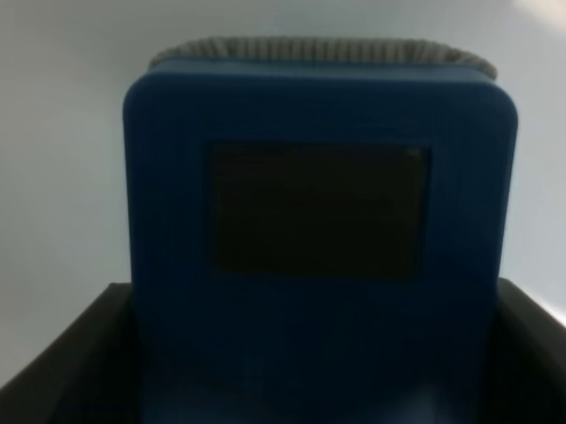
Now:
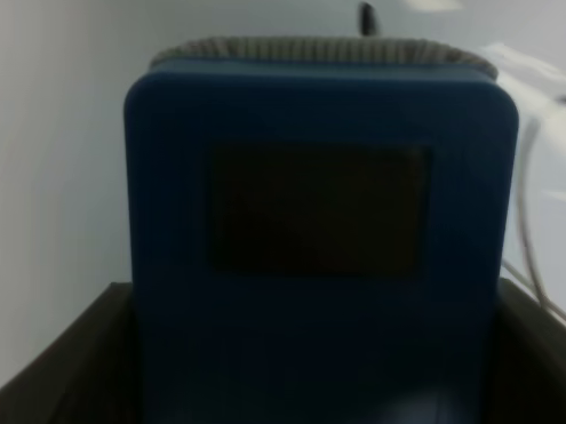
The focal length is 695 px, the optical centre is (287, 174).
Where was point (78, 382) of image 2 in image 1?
on the gripper
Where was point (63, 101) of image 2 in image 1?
out of view
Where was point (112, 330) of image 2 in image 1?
on the gripper
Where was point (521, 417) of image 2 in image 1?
on the gripper
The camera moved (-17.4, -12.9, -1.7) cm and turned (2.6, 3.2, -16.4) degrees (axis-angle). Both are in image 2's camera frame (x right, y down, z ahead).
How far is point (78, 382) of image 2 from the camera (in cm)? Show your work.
Same point in image 1: it moves with the camera, so can't triangulate
Estimated depth ≈ 9.4 cm
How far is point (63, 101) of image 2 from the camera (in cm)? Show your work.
Same point in image 1: out of view, so can't triangulate
Estimated depth ≈ 22.2 cm
